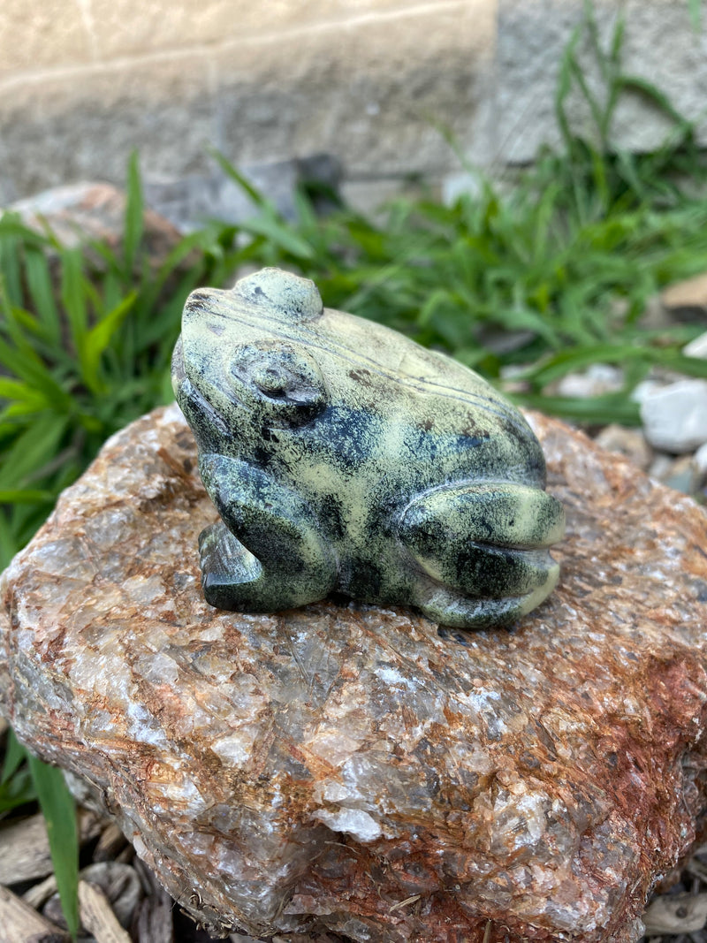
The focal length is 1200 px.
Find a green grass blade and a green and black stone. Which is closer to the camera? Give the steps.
Green grass blade: pixel (133, 213), depth ≈ 36.6 cm
Green and black stone: pixel (356, 464), depth ≈ 20.5 cm
Depths: 20.5 < 36.6
Closer: green and black stone
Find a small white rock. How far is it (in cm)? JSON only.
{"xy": [591, 381], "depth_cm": 36.3}
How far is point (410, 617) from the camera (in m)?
0.221
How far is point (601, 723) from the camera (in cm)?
21.1
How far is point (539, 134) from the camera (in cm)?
45.0
